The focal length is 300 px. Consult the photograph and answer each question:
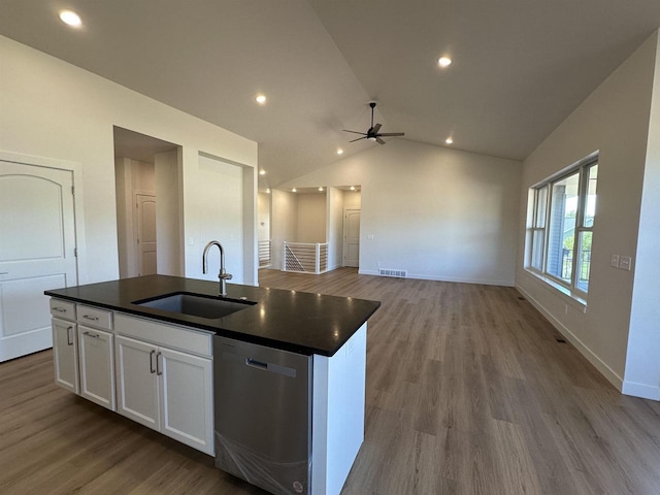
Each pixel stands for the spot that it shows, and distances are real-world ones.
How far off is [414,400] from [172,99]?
4.72m

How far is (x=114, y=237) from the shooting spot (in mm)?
3807

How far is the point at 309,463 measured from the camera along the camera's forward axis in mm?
1358

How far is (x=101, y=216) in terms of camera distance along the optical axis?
144 inches

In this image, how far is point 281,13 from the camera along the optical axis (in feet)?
10.1

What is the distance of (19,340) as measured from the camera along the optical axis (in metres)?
3.04

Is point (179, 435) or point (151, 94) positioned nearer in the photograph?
point (179, 435)

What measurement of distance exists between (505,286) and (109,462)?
7.64 meters

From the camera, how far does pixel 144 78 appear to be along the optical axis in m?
3.69

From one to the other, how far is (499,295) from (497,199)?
2357mm

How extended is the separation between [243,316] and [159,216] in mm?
4380

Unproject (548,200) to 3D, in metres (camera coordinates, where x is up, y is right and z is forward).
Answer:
(0.80, 3.74, 5.18)

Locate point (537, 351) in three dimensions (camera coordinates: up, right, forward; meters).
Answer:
(-1.17, 2.35, 3.41)

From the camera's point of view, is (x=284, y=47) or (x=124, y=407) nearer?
(x=124, y=407)

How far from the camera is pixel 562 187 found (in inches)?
187

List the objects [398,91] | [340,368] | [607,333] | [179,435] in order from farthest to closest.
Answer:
1. [398,91]
2. [607,333]
3. [179,435]
4. [340,368]

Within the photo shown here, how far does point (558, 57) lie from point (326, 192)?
694 centimetres

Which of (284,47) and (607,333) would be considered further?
(284,47)

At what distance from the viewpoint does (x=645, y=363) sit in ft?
8.09

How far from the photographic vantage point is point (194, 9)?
2.86 m

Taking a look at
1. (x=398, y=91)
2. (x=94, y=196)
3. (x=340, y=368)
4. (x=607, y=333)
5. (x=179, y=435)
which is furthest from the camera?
(x=398, y=91)

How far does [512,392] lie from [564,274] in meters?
2.74

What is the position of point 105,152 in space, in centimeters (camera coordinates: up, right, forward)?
(115, -270, 363)
